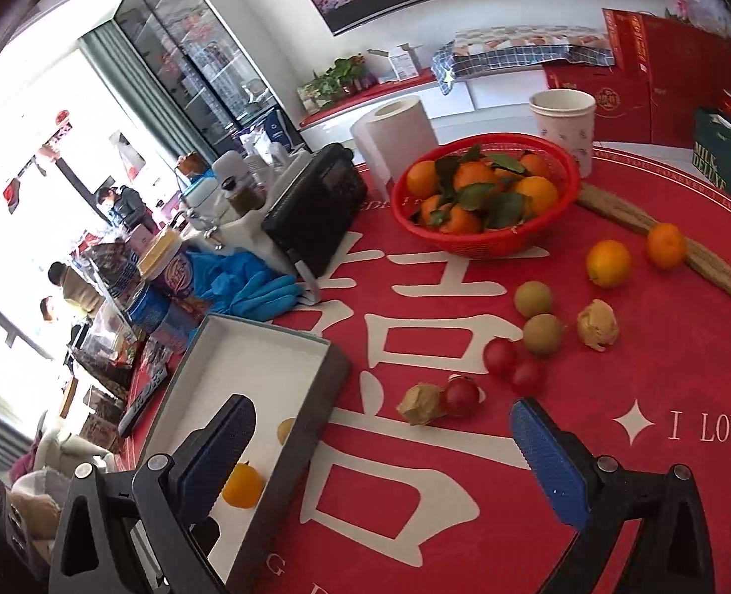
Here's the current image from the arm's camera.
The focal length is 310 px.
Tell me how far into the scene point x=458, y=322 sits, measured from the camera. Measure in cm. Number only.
21.7
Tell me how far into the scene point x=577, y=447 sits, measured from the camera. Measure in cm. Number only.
6.5
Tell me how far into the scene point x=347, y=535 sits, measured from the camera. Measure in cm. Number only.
15.5
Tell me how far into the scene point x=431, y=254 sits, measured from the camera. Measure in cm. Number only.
27.3
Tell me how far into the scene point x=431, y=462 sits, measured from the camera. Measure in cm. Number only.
16.5
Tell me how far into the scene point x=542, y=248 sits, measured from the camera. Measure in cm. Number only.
21.8
